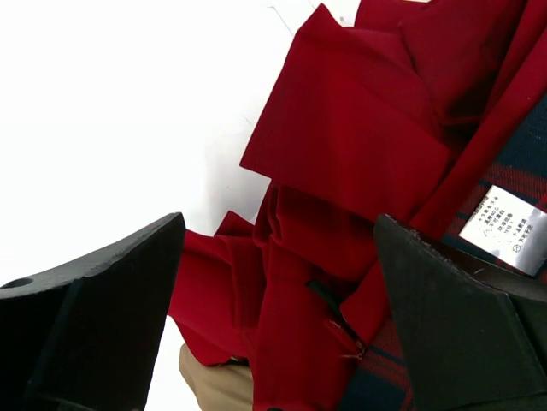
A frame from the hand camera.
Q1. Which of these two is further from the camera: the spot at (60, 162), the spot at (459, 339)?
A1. The spot at (60, 162).

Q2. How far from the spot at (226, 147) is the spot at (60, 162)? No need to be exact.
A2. 0.25 m.

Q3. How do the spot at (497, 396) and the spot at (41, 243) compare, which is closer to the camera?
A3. The spot at (497, 396).

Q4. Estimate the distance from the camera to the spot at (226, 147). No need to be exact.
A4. 0.40 m.

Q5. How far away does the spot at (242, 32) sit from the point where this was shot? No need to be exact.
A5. 0.41 m.

